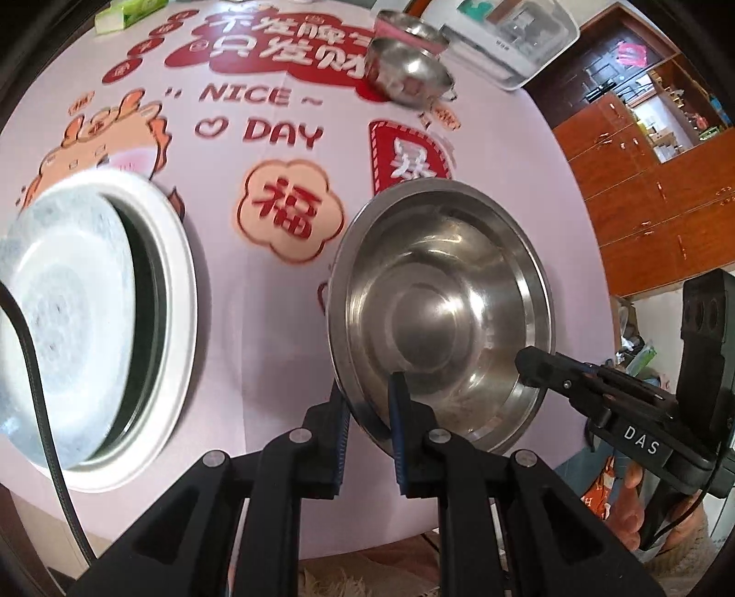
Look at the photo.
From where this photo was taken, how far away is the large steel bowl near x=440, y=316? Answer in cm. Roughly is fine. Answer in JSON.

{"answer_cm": 18}

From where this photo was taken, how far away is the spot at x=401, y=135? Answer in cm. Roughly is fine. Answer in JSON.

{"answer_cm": 26}

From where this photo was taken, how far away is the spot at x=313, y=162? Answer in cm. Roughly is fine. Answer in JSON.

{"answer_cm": 21}

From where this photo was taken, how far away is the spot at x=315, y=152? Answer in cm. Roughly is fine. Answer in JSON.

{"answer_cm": 21}

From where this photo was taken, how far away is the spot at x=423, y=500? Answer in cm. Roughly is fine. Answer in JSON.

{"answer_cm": 19}

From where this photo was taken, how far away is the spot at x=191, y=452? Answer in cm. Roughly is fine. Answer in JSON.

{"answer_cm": 14}

